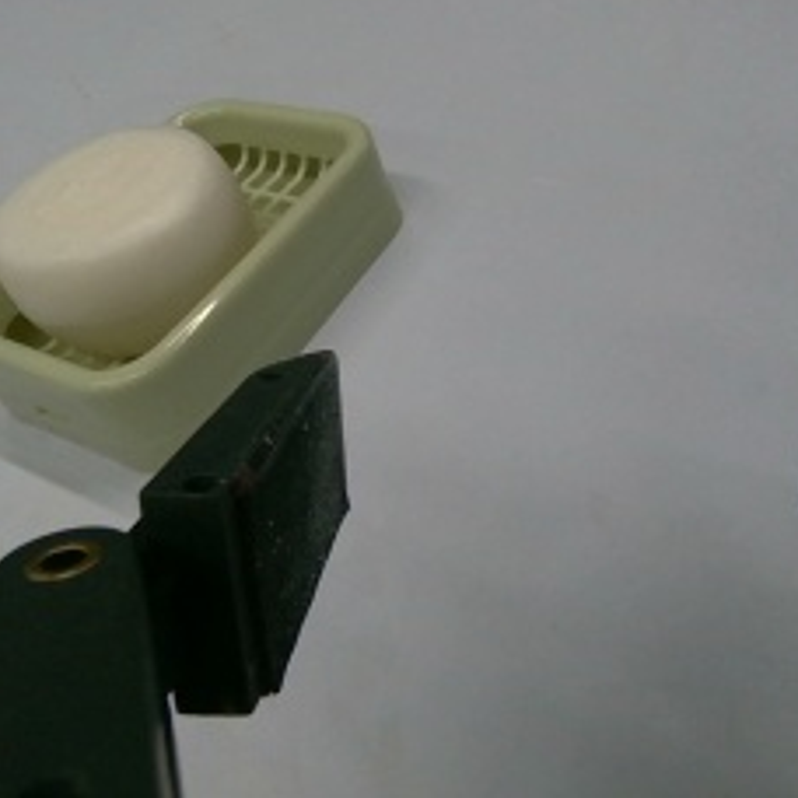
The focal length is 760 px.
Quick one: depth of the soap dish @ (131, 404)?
0.185 m.
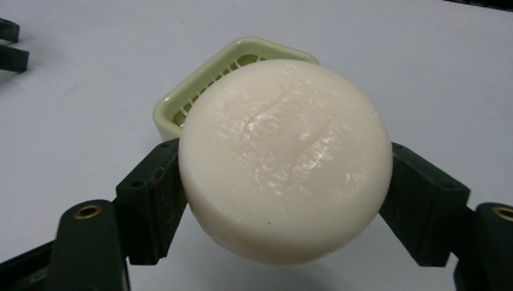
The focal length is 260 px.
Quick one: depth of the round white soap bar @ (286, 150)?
0.070 m.
